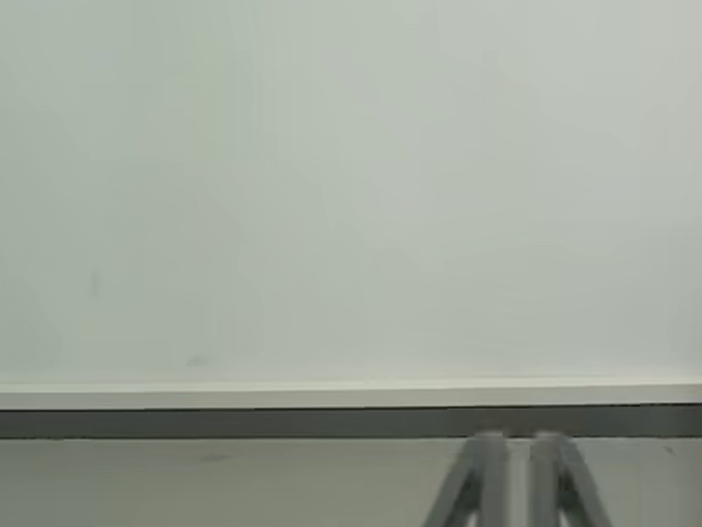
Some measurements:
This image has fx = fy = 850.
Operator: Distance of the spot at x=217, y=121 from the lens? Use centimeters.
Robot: 76.7
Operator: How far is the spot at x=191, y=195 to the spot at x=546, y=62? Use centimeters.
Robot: 33.4
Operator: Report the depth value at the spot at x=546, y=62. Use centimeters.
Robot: 66.6
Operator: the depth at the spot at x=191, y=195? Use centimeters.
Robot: 80.5
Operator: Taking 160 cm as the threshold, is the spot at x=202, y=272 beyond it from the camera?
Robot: no
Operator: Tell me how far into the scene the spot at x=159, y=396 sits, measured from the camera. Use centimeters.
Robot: 90.9
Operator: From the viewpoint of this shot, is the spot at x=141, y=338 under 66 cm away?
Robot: no
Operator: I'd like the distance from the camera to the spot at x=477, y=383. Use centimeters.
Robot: 80.6
